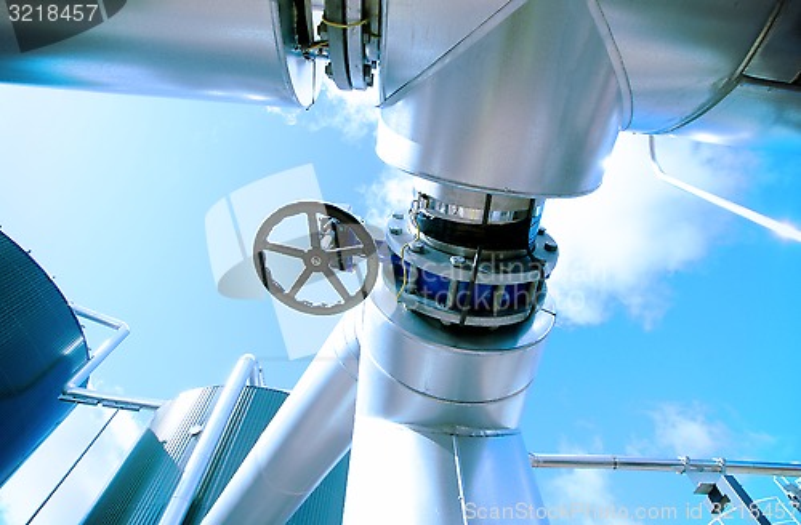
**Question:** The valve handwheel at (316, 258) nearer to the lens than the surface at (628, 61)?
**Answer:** no

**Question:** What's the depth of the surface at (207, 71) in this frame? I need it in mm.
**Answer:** approximately 1068 millimeters

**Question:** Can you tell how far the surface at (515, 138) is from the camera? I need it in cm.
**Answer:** approximately 94.6 centimeters

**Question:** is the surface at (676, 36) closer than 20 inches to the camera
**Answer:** no

